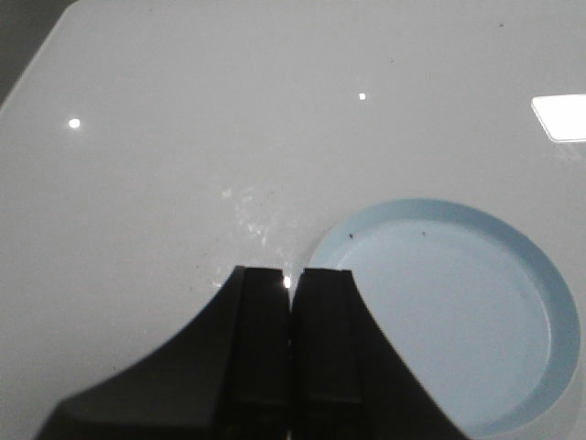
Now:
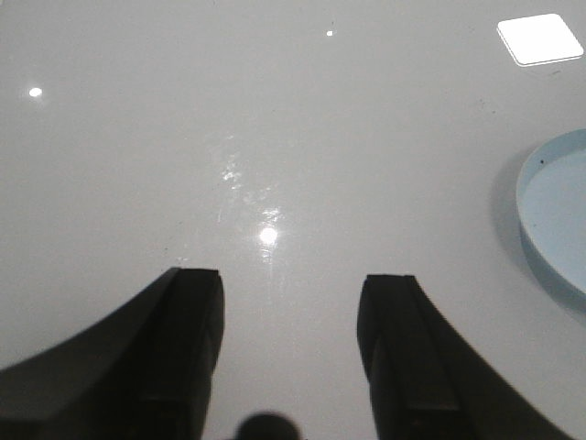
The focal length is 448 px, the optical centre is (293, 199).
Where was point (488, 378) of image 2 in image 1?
on the gripper
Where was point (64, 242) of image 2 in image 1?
[89, 249]
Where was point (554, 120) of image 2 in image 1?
out of view
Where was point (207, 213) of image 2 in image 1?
[246, 233]
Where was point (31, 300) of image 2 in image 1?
[44, 307]
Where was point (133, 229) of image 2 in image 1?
[164, 243]
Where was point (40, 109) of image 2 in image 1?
[84, 115]
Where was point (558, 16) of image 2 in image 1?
out of view
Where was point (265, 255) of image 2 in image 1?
hidden
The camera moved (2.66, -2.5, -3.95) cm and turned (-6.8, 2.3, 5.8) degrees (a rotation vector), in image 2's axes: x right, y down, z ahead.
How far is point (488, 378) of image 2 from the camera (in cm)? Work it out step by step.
Same point in image 1: it moves with the camera, so can't triangulate
Estimated depth ≈ 7.7 cm
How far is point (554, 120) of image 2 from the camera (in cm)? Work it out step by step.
Same point in image 1: out of view, so can't triangulate
Estimated depth ≈ 44.7 cm
